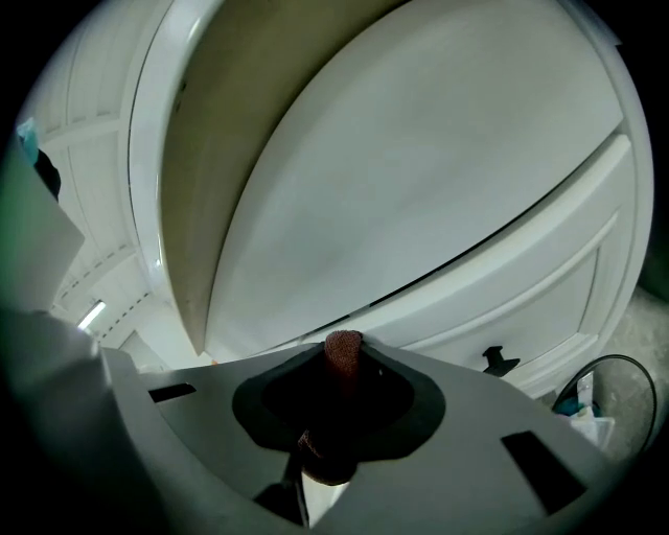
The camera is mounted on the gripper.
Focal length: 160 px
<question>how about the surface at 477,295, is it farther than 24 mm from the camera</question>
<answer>yes</answer>
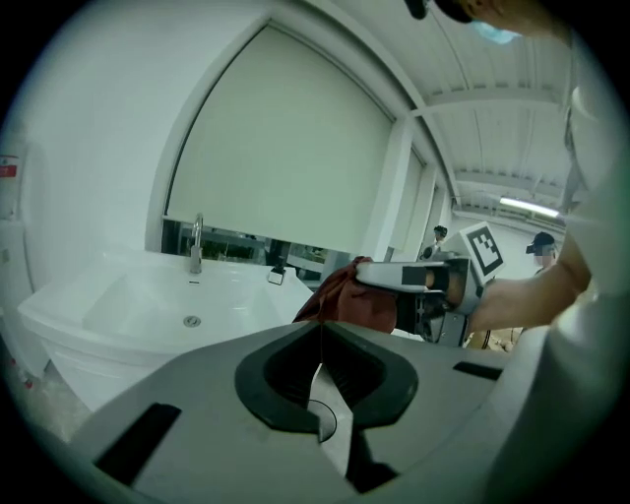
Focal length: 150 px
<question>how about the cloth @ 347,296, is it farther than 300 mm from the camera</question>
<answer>no</answer>
